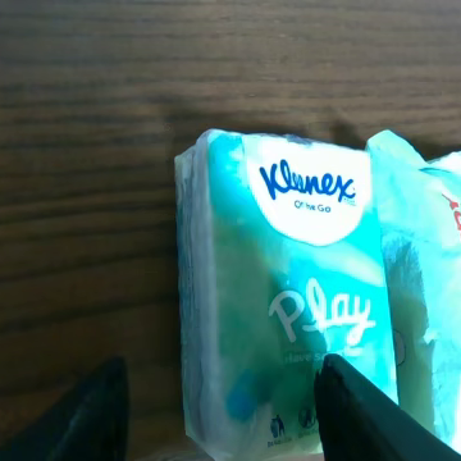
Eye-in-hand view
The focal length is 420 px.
- What's the vertical direction in the image for the gripper to retreat from the Kleenex tissue pack seen at (283,290)?
- Down
- If the gripper heads right from where it is now, is it moving away from the Kleenex tissue pack seen at (283,290)? (yes/no)
- No
